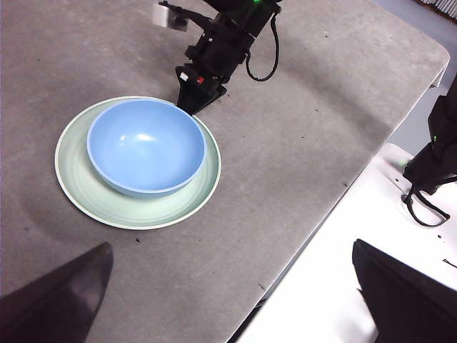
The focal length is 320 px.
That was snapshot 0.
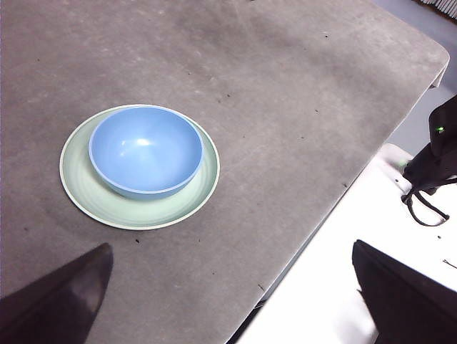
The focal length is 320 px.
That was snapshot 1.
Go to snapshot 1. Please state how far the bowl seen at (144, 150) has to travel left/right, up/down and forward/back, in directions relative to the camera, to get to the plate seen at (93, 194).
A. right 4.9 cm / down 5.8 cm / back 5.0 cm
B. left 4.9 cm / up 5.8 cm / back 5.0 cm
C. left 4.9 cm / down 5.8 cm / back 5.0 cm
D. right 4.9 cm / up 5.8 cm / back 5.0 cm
C. left 4.9 cm / down 5.8 cm / back 5.0 cm
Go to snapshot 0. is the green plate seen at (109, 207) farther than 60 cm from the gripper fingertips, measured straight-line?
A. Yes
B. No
B. No
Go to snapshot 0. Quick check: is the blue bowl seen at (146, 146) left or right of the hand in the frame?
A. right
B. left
B. left
